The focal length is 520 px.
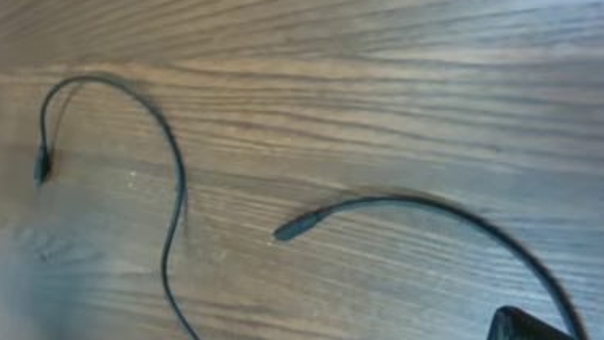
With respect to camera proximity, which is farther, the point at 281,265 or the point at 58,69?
the point at 58,69

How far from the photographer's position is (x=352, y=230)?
29.6 cm

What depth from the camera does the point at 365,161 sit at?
0.279 m

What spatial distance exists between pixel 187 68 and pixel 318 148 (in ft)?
0.343

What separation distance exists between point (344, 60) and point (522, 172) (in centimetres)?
9.7

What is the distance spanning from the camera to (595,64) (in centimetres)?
21.3

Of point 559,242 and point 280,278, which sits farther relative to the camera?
point 280,278

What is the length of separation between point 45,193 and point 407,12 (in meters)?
0.382

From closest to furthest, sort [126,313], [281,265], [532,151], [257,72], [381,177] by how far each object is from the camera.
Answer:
[532,151] < [381,177] < [257,72] < [281,265] < [126,313]

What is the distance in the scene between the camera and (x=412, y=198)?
0.888 feet

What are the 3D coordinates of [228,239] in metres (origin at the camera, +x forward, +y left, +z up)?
(0.352, 0.050, -0.047)

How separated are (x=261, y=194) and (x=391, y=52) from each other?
0.122 meters

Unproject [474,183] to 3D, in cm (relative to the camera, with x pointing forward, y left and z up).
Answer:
(25.2, -7.8, -0.6)

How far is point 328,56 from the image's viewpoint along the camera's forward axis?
0.271 meters

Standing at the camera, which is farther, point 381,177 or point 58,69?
point 58,69

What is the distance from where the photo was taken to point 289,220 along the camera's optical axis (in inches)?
12.12

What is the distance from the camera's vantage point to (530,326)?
0.091m

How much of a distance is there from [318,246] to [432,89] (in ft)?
0.379

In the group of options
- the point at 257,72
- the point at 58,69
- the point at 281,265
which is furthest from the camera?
the point at 58,69

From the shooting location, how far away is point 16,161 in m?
0.488

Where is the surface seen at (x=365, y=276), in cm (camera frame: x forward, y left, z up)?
(30.1, -3.4, -5.9)

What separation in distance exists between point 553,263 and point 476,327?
0.053m

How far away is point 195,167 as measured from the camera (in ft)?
1.148
